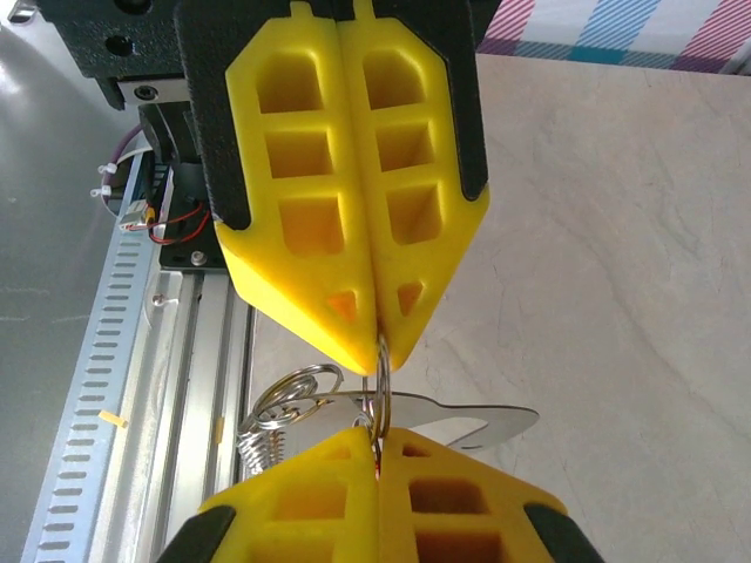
Only counting the approach direction, the slotted metal rail at (142, 352) is forward of the fingertip plane by 24.4 cm.
The side-to-side move that centers the gripper on the slotted metal rail at (142, 352) is 18.9 cm to the left.
